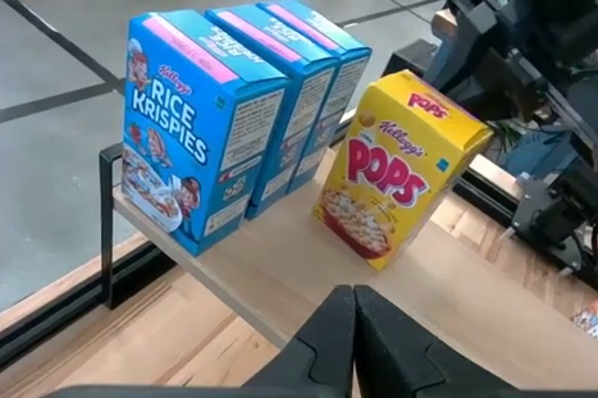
From the image, the width of the yellow cereal box at [414, 141] is estimated at 7 cm.
The real-world length of the yellow cereal box at [414, 141] comes to approximately 12 cm.
Looking through the camera, the blue box at [311, 24] is about 27 cm away.
